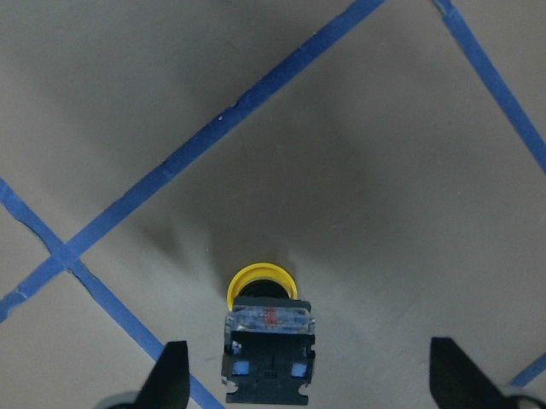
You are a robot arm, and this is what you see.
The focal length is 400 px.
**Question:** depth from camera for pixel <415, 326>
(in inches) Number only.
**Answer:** 9.6

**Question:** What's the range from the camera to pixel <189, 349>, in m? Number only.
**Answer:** 0.235

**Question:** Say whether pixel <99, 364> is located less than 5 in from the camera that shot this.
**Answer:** no

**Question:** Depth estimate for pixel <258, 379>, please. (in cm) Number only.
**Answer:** 15.6

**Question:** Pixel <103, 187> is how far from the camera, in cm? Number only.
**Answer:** 21.2

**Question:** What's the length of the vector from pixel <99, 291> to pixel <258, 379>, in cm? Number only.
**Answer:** 11.6

